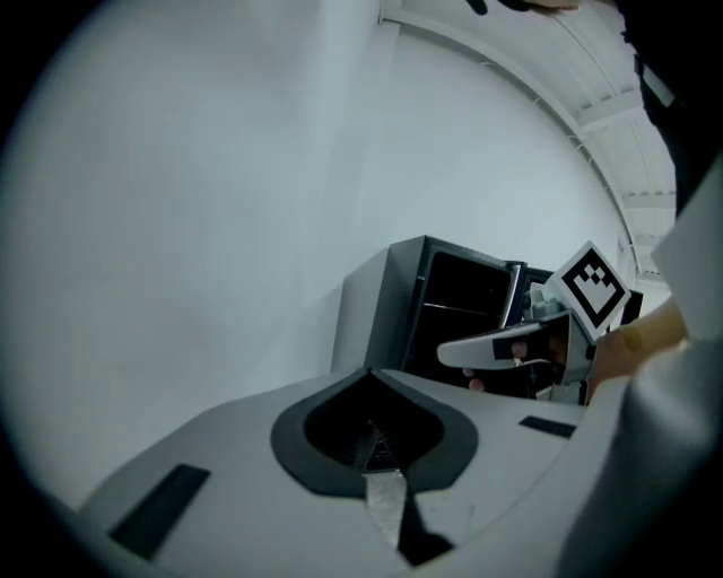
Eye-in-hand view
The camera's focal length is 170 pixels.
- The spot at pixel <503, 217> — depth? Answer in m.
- 0.786 metres
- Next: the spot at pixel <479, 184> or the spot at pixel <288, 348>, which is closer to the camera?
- the spot at pixel <288, 348>
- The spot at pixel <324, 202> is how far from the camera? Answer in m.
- 0.625 metres
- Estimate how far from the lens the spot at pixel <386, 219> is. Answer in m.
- 0.729 metres
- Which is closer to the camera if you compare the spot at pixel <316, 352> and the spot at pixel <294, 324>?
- the spot at pixel <294, 324>
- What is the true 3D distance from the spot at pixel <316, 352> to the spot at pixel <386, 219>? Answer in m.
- 0.676 metres
